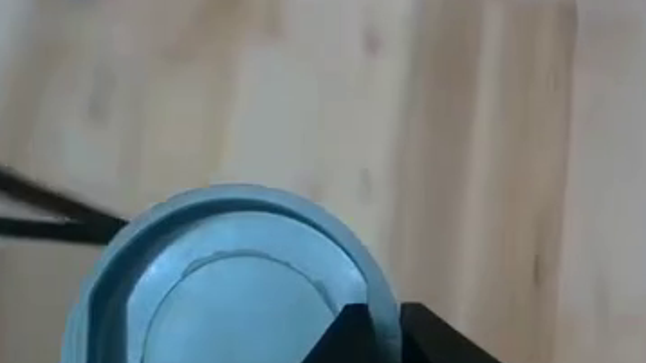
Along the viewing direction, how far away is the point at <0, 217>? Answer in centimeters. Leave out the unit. 33.4
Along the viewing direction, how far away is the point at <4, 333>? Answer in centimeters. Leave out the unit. 31.2
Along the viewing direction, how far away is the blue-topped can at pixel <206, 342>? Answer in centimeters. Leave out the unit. 11.2
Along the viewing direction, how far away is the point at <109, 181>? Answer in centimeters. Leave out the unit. 32.5
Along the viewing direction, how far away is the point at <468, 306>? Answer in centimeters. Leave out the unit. 26.3
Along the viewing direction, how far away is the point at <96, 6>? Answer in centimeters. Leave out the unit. 36.2
